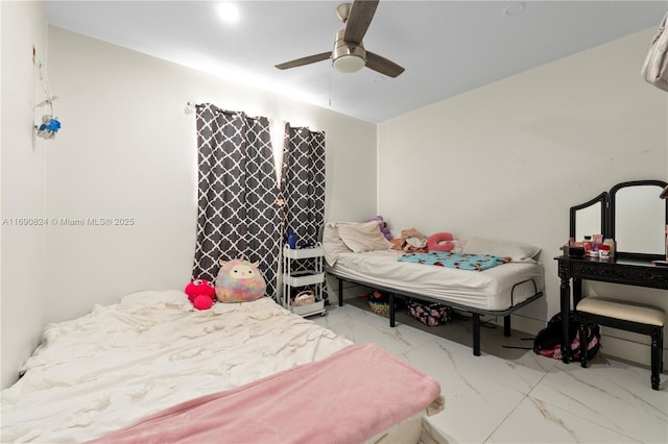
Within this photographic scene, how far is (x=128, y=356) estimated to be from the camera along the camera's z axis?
155 cm

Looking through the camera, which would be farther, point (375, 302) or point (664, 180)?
point (375, 302)

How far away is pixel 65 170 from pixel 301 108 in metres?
2.42

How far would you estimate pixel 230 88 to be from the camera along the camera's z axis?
3.04 meters

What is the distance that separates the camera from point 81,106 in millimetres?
2260

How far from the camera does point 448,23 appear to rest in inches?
86.1

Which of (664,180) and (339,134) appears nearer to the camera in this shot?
(664,180)

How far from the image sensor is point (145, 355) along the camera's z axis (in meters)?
1.56

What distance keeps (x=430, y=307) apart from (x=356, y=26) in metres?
2.73

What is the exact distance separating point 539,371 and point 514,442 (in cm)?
92

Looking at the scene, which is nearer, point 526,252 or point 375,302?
point 526,252

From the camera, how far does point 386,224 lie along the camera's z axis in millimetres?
4391

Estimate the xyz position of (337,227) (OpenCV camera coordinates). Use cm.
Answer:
(5, 8, 373)

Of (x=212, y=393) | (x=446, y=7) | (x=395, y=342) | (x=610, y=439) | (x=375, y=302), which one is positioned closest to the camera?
(x=212, y=393)

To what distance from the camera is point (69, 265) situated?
7.28ft

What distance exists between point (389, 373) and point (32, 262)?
2.19 metres

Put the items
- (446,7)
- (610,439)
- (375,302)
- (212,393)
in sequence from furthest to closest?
1. (375,302)
2. (446,7)
3. (610,439)
4. (212,393)

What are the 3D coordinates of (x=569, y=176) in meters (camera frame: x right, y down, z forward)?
(2.24, -0.43, 2.70)

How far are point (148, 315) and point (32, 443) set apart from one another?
1.23 m

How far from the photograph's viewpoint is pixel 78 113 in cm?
225

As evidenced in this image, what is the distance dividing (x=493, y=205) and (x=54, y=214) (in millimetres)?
4089

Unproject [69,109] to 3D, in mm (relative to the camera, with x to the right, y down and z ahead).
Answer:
(-2068, -877, 2213)

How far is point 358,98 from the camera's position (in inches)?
140
